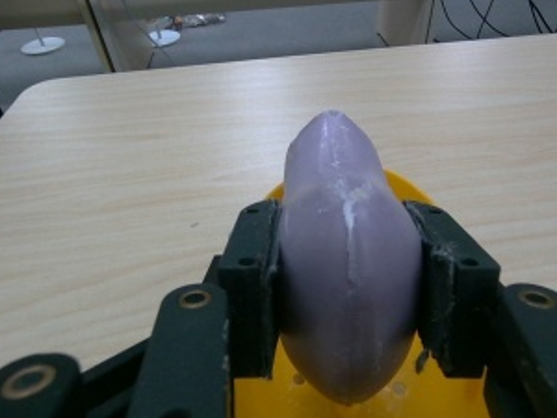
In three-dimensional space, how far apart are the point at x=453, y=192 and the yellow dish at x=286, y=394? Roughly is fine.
approx. 15 cm
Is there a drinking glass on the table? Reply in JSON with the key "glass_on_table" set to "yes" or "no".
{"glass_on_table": "no"}
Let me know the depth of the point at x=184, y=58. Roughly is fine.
approx. 228 cm
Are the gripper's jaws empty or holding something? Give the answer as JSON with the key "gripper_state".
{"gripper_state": "holding something"}
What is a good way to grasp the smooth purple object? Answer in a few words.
Squeeze both sides evenly and gently
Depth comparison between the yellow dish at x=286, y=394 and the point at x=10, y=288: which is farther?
the point at x=10, y=288
